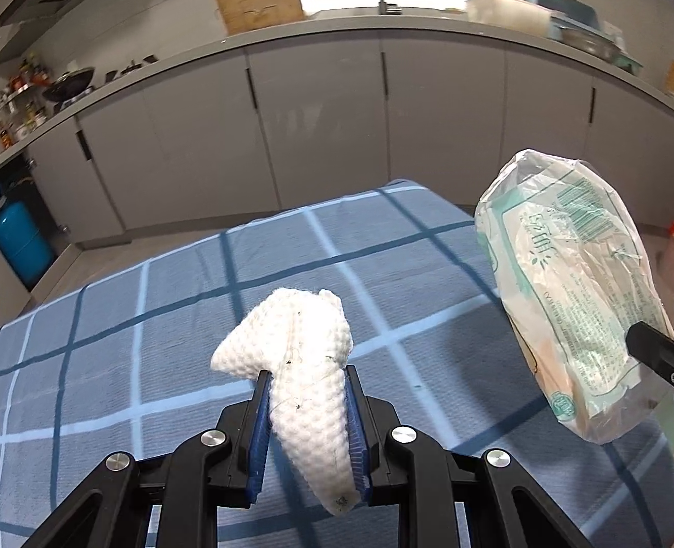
In terms of distance from the camera, does the blue checked tablecloth at (101,352) exceed the crumpled white paper towel at (302,362)? Answer yes or no.
Answer: yes
How far is the spot at pixel (294,182) from where the picture was taken?
Answer: ~114.0 centimetres
How far does the spot at pixel (209,227) lie from the point of view of this shot?
Answer: ~128.0 centimetres
Next, the distance between the spot at pixel (136,170) and the crumpled white paper towel at (302,362).
Answer: ~135.5 centimetres
Along the viewing direction, how far away is the spot at pixel (159,492)?
Answer: ~5.5 centimetres
closest to cam between the spot at pixel (192,387) and the spot at pixel (490,79)?
Answer: the spot at pixel (192,387)
